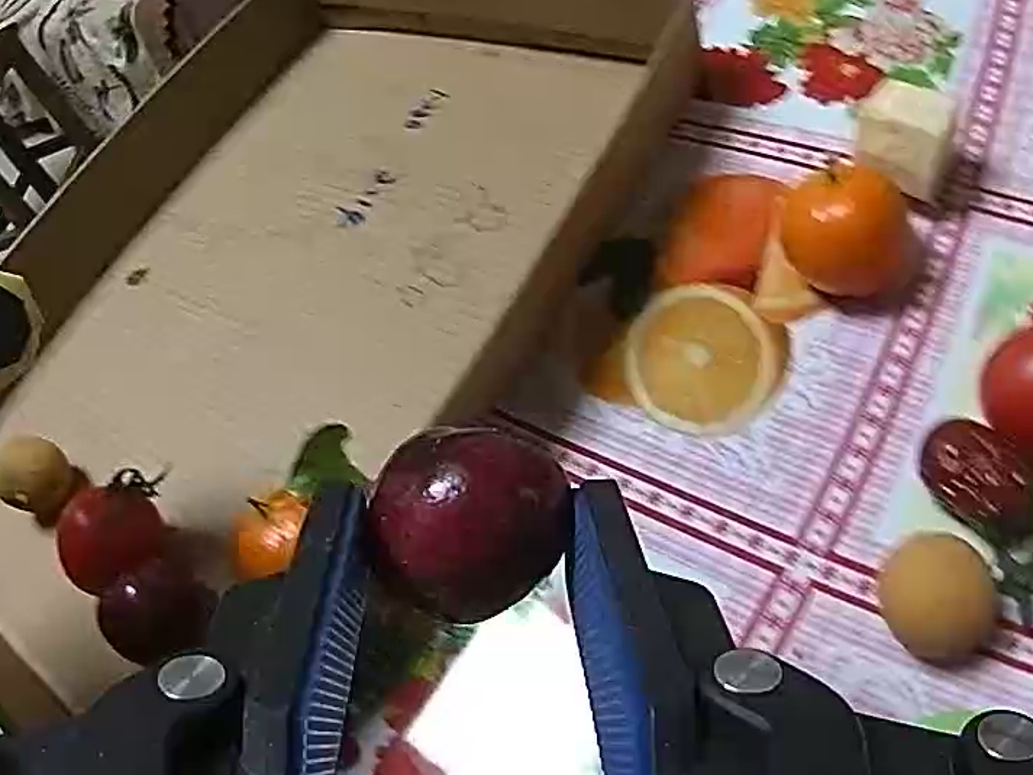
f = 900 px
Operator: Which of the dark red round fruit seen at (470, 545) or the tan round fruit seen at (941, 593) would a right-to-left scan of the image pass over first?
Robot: The tan round fruit
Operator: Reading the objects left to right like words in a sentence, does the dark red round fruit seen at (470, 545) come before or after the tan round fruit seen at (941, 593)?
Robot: Before
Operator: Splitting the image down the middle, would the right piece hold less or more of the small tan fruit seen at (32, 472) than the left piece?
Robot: Less
